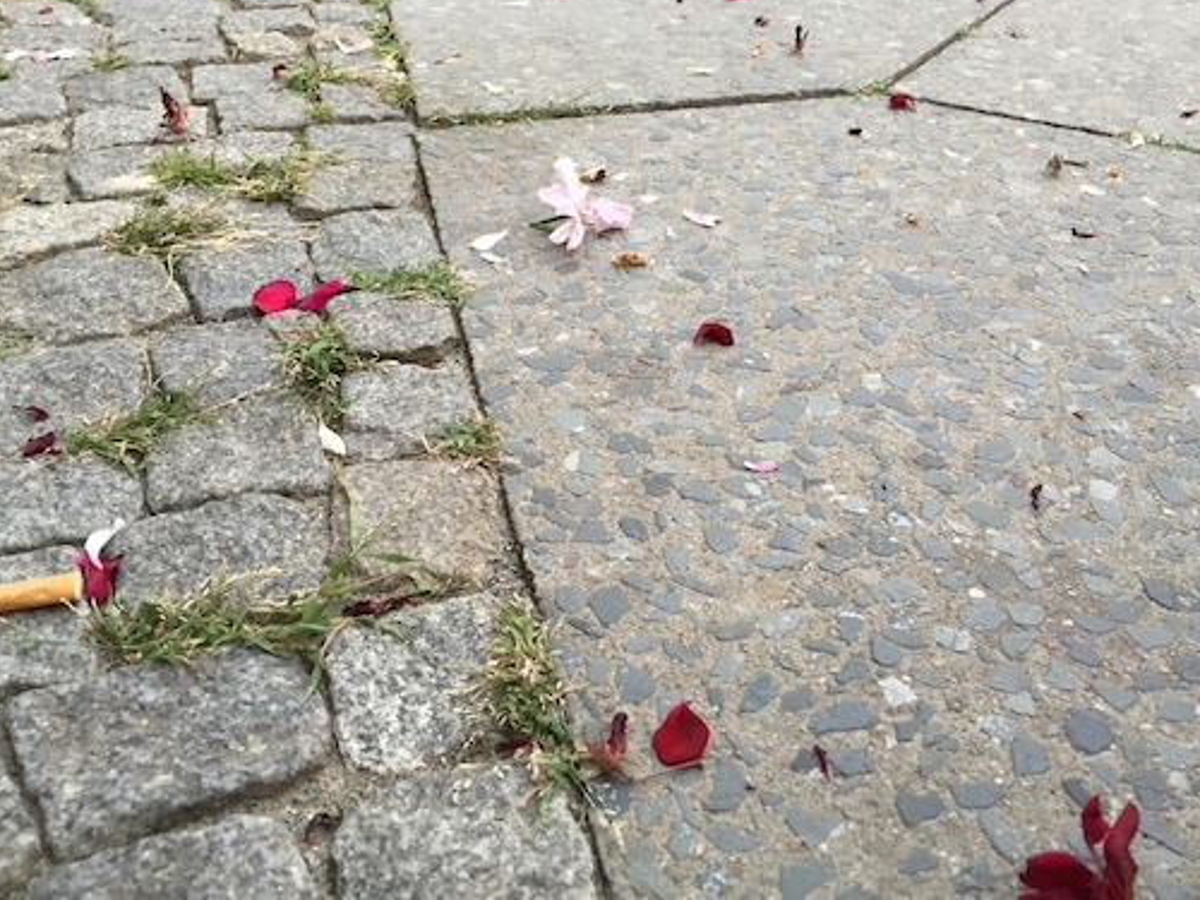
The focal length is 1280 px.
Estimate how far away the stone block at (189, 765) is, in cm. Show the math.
Endpoints: (26, 787), (318, 695)
Physical span ≈ 7.1 cm
Span in pixels = √((318 − 26)² + (787 − 695)²) = 306 px
Distance from the camera = focal length × physical span ÷ span in pixels = 1280 × 7.1 ÷ 306 = 29.7 cm
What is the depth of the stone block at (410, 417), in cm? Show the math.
Endpoints: (343, 411), (479, 411)
Physical span ≈ 4.4 cm
Span in pixels = 479 − 343 = 136 px
Distance from the camera = focal length × physical span ÷ span in pixels = 1280 × 4.4 ÷ 136 = 41.4 cm
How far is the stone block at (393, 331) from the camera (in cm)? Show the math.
Endpoints: (326, 315), (458, 330)
Physical span ≈ 4.7 cm
Span in pixels = √((458 − 326)² + (330 − 315)²) = 133 px
Distance from the camera = focal length × physical span ÷ span in pixels = 1280 × 4.7 ÷ 133 = 45.2 cm
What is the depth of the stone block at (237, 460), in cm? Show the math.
Endpoints: (144, 474), (325, 454)
Physical span ≈ 5.5 cm
Span in pixels = √((325 − 144)² + (474 − 454)²) = 182 px
Distance from the camera = focal length × physical span ÷ span in pixels = 1280 × 5.5 ÷ 182 = 38.7 cm
